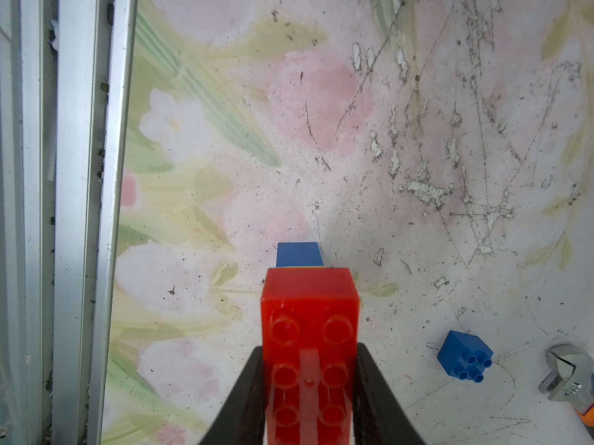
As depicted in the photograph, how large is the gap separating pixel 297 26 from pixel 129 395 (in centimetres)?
31.5

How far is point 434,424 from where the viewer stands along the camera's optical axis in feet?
0.875

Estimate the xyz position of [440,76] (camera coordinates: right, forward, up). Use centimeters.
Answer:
(10.0, 16.9, 9.5)

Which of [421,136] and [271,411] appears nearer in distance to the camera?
[271,411]

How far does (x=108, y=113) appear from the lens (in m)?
0.168

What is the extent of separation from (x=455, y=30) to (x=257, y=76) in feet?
0.447

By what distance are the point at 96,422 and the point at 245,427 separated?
284mm

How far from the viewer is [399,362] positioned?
0.240 m

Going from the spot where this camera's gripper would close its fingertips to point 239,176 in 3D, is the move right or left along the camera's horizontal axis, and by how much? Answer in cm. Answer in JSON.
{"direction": "left", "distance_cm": 4.5}

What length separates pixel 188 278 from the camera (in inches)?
8.08

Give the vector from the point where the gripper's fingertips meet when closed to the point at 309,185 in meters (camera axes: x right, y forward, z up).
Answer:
(0.006, 0.091, 0.075)

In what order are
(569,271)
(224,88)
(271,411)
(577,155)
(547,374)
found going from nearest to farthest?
1. (271,411)
2. (224,88)
3. (577,155)
4. (569,271)
5. (547,374)

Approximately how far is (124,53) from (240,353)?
0.749 ft

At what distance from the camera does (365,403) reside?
7.2cm

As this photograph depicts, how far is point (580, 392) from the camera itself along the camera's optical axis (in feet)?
0.818

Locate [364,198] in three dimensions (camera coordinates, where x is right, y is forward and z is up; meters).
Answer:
(0.053, 0.192, 0.018)

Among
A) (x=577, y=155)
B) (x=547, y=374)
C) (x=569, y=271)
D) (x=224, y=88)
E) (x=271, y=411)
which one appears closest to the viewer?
(x=271, y=411)

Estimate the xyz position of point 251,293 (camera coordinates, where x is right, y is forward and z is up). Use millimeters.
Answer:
(-38, 212, -56)

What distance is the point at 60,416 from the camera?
24.2 centimetres

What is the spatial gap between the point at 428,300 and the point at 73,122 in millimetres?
299

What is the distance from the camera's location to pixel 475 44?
0.538 feet

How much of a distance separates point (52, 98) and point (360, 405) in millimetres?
237

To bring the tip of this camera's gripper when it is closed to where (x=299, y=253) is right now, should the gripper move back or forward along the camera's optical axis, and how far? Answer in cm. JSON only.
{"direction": "forward", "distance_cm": 8.5}

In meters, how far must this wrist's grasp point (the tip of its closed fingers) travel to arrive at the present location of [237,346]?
0.152

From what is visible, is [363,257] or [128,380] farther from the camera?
[128,380]

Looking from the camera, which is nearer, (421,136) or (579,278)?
(421,136)

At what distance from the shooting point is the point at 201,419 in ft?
0.816
